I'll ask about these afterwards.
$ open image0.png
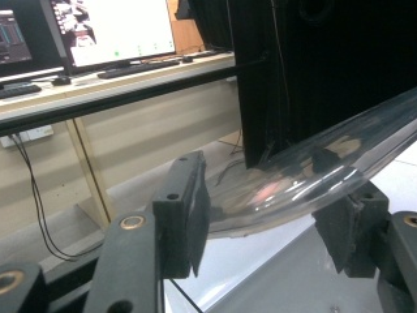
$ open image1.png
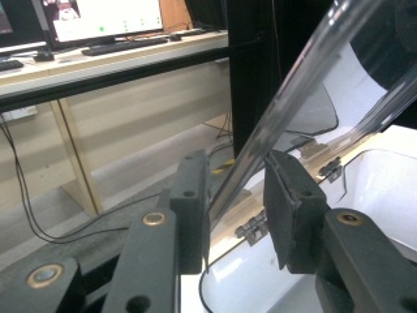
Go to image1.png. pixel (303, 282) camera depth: 0.8 feet.
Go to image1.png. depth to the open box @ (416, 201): 0.9 feet.
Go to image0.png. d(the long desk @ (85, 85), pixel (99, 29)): 1.3 feet.
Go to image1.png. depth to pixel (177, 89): 5.0 feet.
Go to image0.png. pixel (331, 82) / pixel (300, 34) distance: 0.9 feet.
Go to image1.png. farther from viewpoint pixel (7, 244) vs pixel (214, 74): Pixel (214, 74).
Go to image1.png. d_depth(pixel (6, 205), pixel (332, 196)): 2.9 feet.
